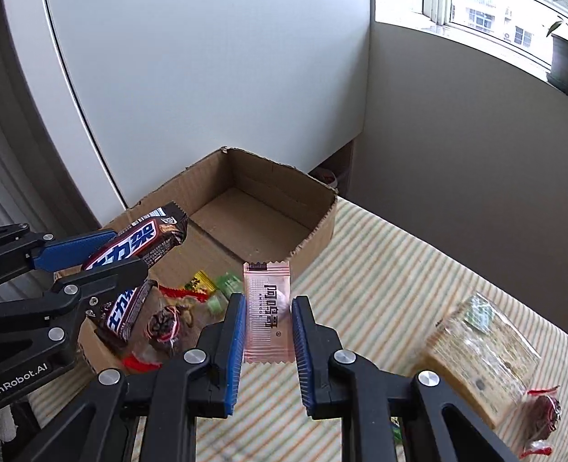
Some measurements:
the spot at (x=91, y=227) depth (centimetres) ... 38
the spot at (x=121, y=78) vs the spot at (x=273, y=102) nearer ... spot at (x=121, y=78)
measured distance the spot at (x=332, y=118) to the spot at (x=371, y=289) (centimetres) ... 43
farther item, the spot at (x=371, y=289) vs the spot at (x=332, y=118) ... spot at (x=332, y=118)
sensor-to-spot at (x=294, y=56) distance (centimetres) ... 39
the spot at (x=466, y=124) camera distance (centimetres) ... 50
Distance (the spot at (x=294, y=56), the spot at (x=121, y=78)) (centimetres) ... 28
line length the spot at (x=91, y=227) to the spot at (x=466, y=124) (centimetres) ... 78
